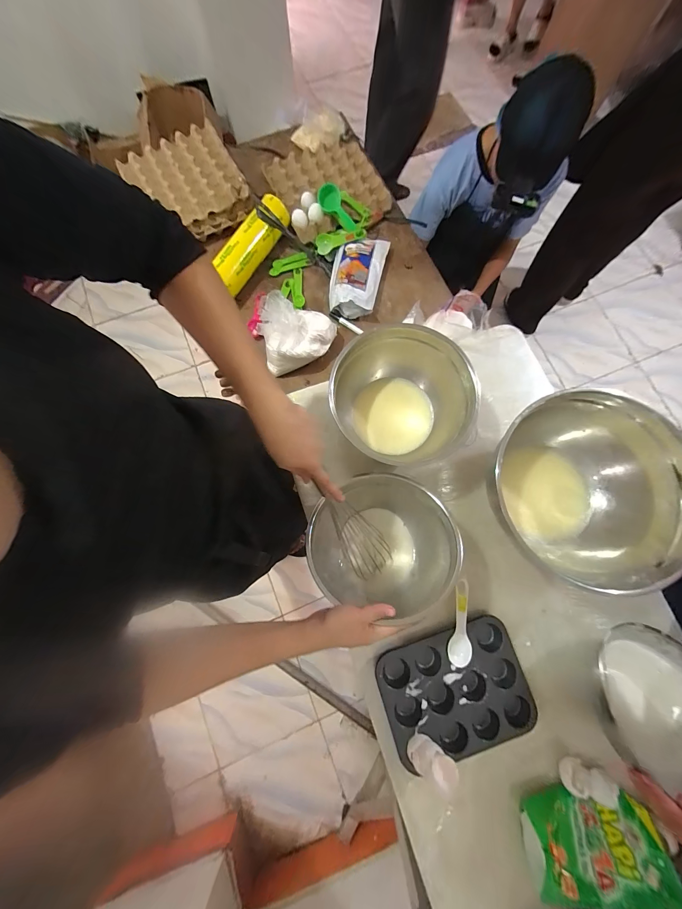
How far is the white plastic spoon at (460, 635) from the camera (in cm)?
54.5
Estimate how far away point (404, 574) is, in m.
0.479
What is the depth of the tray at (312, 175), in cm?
86.4
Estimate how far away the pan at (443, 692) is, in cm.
53.6
